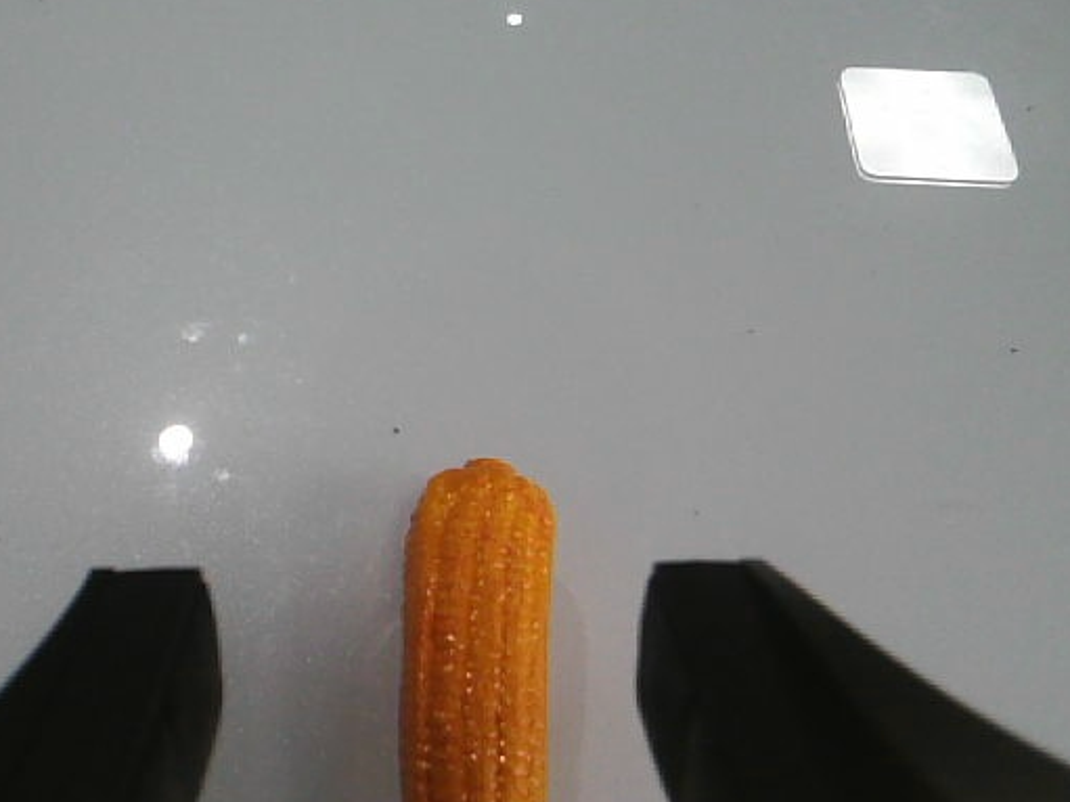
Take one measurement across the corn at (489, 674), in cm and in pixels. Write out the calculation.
Physical size: about 4.1 cm
Edge pixels: (403, 672), (549, 677)
Size in the image = sqrt((549 - 403)^2 + (677 - 672)^2) = 146 px
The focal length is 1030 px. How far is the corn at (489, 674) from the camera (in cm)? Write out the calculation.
Distance from the camera = focal length * physical size / size in the image = 1030 * 4.1 / 146 = 28.9 cm
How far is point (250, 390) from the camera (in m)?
0.384
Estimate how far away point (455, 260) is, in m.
0.419
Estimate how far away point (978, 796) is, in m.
0.071
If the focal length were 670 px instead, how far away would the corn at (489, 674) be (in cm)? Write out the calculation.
Distance from the camera = focal length * physical size / size in the image = 670 * 4.1 / 146 = 18.8 cm
